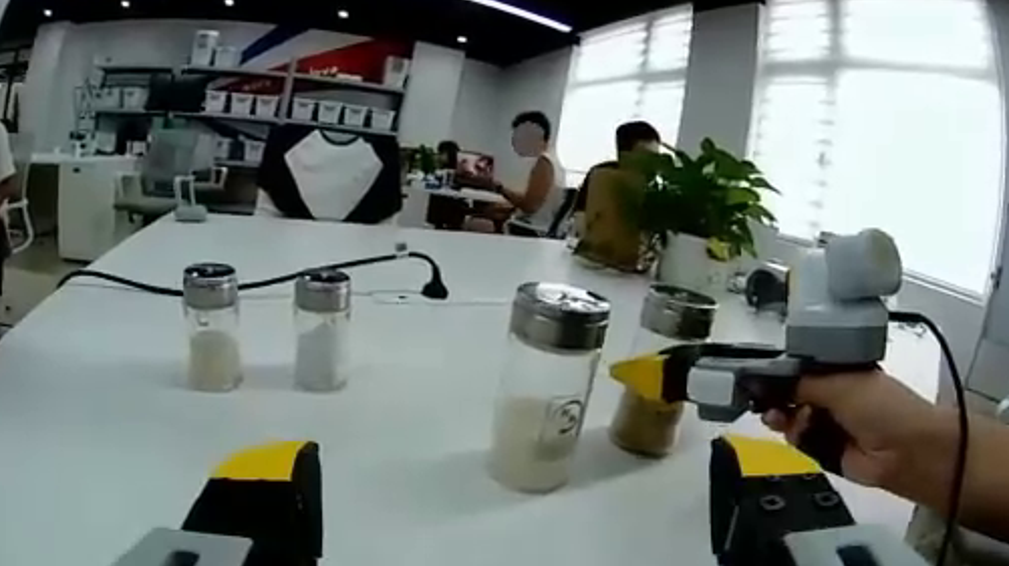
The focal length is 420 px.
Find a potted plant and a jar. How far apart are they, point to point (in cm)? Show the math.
Potted plant: at (695, 204), depth ≈ 90.3 cm
Jar: at (556, 319), depth ≈ 21.1 cm
Gap in the image plane ≈ 41.2 cm
Depth gap = 90.3 − 21.1 = 69.2 cm
Straight-line distance = √(gap in the image plane² + depth gap²) = √(41.2² + 69.2²) = 80.5 cm
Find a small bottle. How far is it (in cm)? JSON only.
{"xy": [208, 283], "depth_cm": 23.1}
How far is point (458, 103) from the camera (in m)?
5.249
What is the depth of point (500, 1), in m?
3.380
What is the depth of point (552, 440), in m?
0.223
